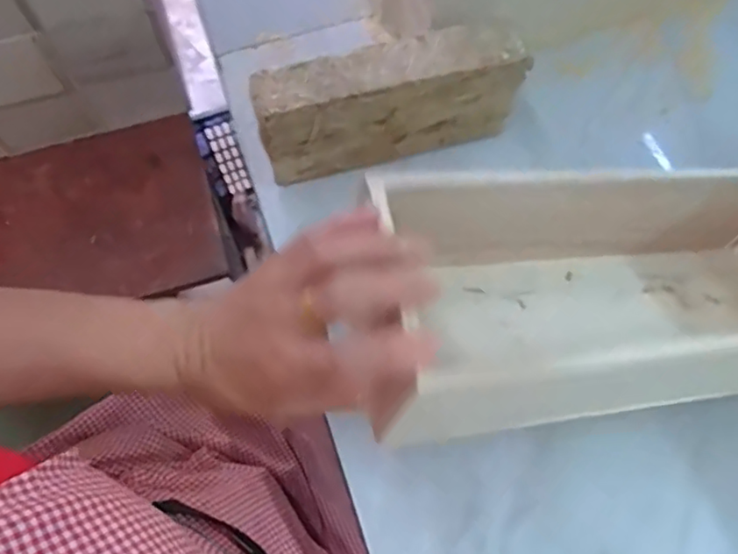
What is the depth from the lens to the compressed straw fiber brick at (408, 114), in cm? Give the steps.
Edge pixels: (258, 129), (533, 63)
Actual span parallel to the image plane: about 22.8 cm
Apparent span = sqrt((533 - 258)^2 + (129 - 63)^2) = 283 px
Focal length: about 600 px
Distance = focal length * actual span / apparent span = 600 * 22.8 / 283 = 48.3 cm
